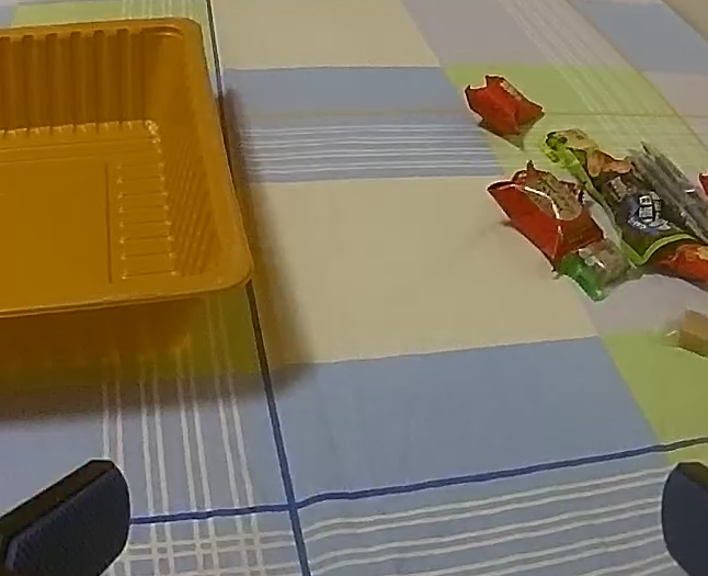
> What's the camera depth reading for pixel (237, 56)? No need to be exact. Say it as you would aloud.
six hundred seventeen millimetres
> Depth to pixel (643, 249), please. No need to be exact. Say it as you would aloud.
four hundred fifty-seven millimetres
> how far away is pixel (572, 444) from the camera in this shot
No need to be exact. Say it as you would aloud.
three hundred sixty-six millimetres
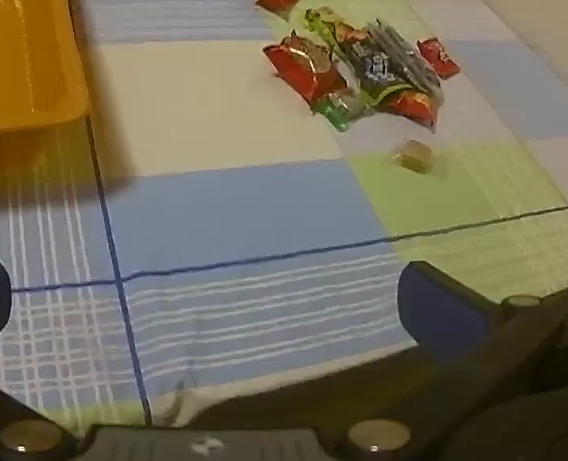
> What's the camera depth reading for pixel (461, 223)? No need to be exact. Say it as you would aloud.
four hundred sixteen millimetres
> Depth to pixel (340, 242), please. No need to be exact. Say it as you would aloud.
three hundred eighty-three millimetres
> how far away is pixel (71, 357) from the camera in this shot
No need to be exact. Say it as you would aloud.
two hundred ninety-four millimetres
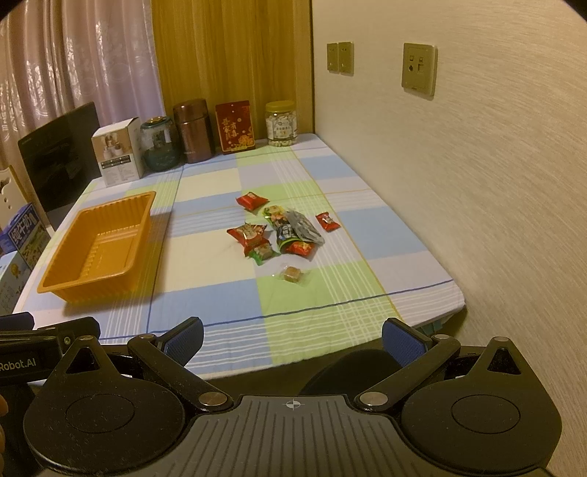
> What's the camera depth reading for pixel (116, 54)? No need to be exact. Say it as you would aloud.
one thousand eighty millimetres
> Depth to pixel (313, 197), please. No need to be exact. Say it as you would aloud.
five hundred ninety-two millimetres
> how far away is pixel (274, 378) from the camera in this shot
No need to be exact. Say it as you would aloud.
three hundred twenty millimetres
